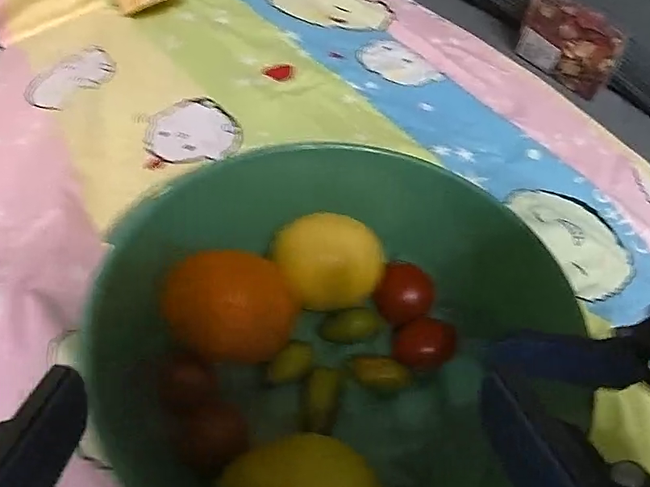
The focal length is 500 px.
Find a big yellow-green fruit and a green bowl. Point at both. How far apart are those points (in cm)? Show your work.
Big yellow-green fruit: pixel (330, 256), depth ≈ 24.3 cm
Green bowl: pixel (496, 278), depth ≈ 23.7 cm
Difference in the image plane ≈ 8.6 cm
Depth difference = 24.3 - 23.7 = 0.6 cm
Total distance = √(difference in the image plane² + depth difference²) = √(8.6² + 0.6²) = 8.6 cm
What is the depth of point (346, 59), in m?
0.450
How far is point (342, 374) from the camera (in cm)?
23.7
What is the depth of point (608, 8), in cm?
48.0
